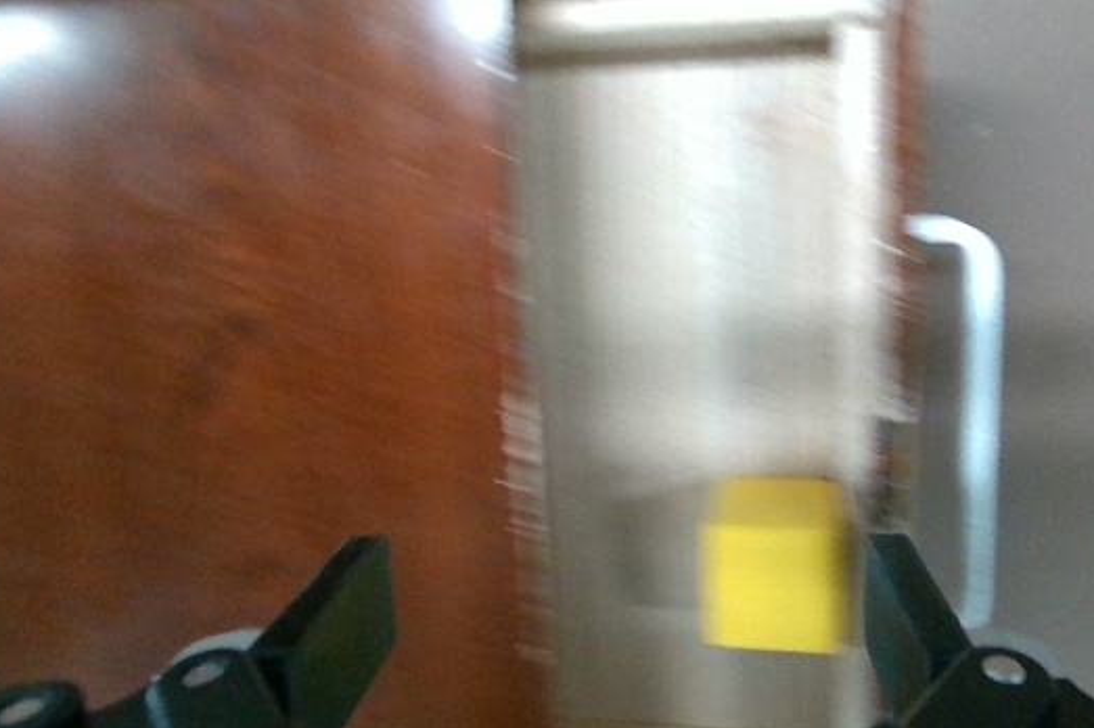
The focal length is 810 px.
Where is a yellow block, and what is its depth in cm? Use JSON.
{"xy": [772, 563], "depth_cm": 26.1}
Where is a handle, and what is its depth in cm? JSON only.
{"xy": [979, 392], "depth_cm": 43.8}
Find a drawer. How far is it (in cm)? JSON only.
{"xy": [697, 285], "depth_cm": 30.2}
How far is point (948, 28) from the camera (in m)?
0.412
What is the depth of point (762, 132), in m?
0.289
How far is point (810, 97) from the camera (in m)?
0.284
